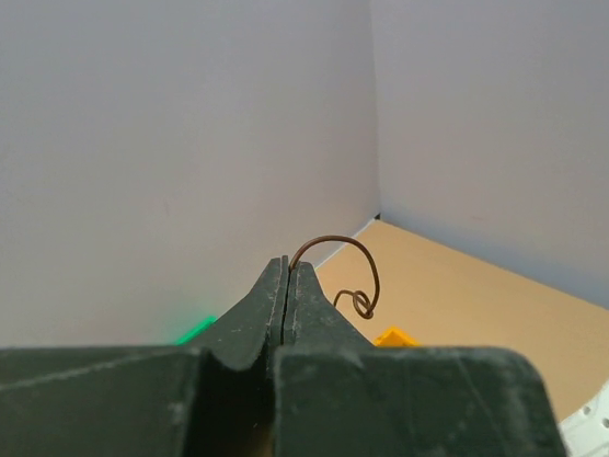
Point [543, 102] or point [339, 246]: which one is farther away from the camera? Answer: When point [543, 102] and point [339, 246] are compared by camera distance, the farther is point [339, 246].
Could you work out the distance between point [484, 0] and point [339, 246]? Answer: The distance separating point [484, 0] and point [339, 246] is roughly 58.6 cm.
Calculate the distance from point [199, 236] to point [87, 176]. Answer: A straight line from point [199, 236] to point [87, 176] would be 21.8 cm long.
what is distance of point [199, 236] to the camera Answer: From the viewpoint of this photo, point [199, 236] is 73.4 cm away.
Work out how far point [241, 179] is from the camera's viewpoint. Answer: In this image, the depth of point [241, 179] is roughly 75.6 cm.
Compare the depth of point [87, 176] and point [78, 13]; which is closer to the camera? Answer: Checking point [87, 176] against point [78, 13], the one with less depth is point [78, 13].
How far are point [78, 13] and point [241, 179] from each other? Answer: The straight-line distance between point [78, 13] and point [241, 179] is 34.8 cm.
